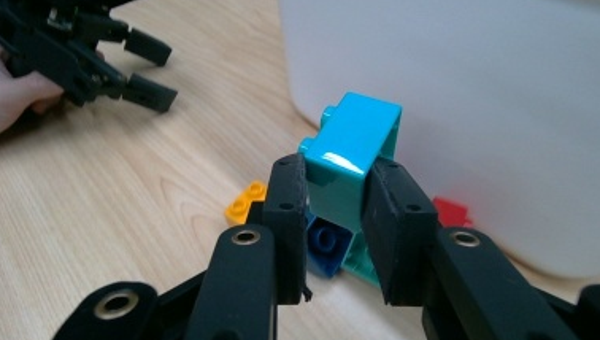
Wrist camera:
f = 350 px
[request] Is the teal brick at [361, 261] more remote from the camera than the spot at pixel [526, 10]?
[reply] yes
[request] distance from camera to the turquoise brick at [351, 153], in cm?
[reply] 11 centimetres
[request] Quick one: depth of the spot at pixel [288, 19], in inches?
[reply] 9 inches
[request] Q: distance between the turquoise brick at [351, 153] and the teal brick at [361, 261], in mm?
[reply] 112 millimetres
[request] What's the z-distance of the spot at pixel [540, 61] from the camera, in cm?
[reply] 12 centimetres
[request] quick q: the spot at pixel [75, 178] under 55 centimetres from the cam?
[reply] yes
